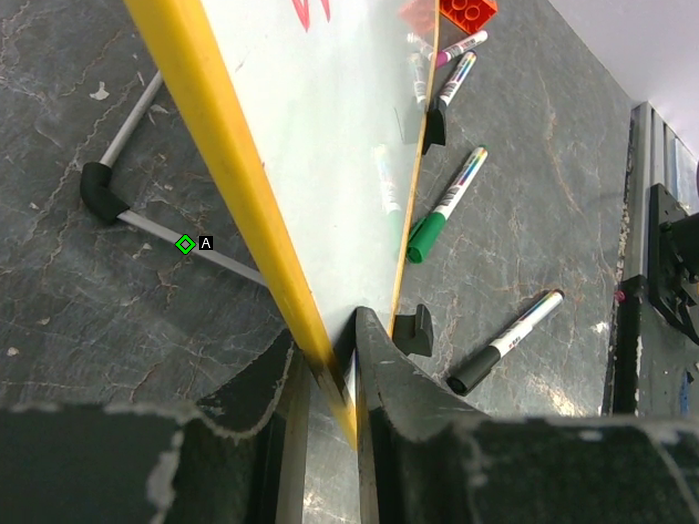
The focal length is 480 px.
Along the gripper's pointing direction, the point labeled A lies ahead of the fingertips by 5.5 centimetres.
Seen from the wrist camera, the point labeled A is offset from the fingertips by 6.3 centimetres left.
